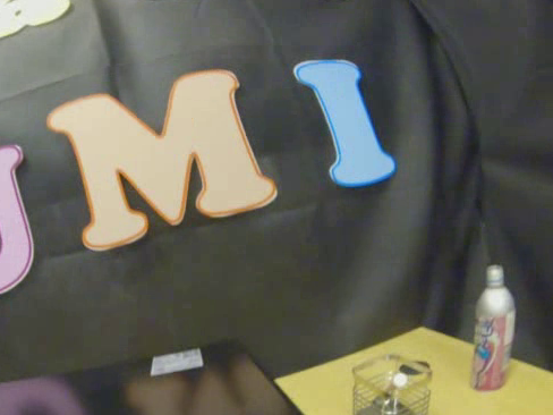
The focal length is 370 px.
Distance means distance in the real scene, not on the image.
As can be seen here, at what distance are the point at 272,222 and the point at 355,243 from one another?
169 millimetres

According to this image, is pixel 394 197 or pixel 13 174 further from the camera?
pixel 394 197

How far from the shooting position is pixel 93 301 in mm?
556

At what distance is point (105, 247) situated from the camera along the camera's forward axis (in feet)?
1.874

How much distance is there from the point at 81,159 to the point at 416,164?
65.6cm

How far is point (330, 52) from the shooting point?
74.6 centimetres

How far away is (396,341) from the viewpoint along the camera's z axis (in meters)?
0.688

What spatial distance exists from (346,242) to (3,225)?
0.632 meters

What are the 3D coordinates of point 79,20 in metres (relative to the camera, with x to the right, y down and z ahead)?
(-0.357, -0.497, 0.636)

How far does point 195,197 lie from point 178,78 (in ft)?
0.869

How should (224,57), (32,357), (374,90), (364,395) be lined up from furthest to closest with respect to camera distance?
(374,90), (224,57), (32,357), (364,395)

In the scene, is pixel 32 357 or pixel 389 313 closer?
pixel 32 357

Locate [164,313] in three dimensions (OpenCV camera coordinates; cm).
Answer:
(-18.7, 20.7, 58.7)

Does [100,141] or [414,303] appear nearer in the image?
[100,141]

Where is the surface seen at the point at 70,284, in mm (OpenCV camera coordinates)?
(-348, 143, 549)

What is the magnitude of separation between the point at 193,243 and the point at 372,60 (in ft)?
2.039

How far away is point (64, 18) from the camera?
63.2 cm

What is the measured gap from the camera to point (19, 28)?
1.994 ft

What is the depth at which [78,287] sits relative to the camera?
0.552m

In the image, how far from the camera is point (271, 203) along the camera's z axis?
0.659m

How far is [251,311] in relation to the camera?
2.066 feet

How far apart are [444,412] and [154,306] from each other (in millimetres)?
506

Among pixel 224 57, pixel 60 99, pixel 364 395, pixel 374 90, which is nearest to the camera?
pixel 364 395
